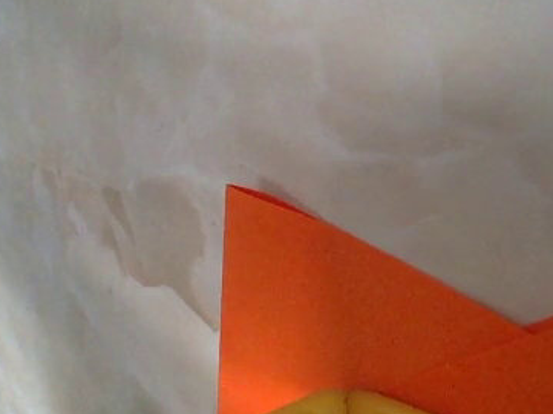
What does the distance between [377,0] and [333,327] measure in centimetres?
4.6

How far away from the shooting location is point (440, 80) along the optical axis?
0.07 metres

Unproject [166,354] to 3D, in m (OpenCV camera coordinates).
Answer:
(-0.024, 0.033, 0.139)

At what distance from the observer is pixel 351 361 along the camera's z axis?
0.287 ft

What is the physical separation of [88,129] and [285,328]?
74 millimetres

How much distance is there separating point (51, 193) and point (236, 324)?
0.09 metres

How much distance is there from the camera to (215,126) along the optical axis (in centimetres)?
10.5

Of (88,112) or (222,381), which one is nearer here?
(222,381)

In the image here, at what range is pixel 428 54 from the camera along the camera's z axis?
7.0 cm

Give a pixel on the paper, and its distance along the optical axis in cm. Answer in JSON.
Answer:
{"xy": [345, 319], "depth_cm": 8.7}

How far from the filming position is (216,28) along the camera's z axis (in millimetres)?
99

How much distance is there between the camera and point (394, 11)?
72 millimetres

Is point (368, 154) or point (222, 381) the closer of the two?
point (368, 154)

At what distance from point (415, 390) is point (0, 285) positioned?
18.7 cm

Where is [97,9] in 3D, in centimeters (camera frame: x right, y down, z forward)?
(-3.7, -4.1, 12.8)

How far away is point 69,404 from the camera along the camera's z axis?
0.20m

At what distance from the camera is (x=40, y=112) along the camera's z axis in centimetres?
16.3

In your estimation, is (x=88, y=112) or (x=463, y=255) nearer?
(x=463, y=255)
